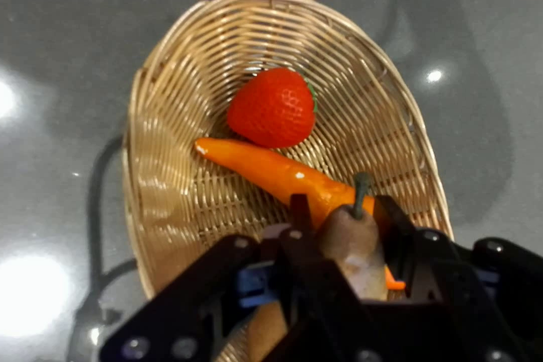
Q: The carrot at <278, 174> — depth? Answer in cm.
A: 20.0 centimetres
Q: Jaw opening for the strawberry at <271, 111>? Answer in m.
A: 0.044 metres
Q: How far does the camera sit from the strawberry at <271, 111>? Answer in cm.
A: 19.1 centimetres
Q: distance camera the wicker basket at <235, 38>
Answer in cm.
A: 19.4 centimetres
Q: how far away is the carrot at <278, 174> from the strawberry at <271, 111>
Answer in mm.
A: 34 millimetres
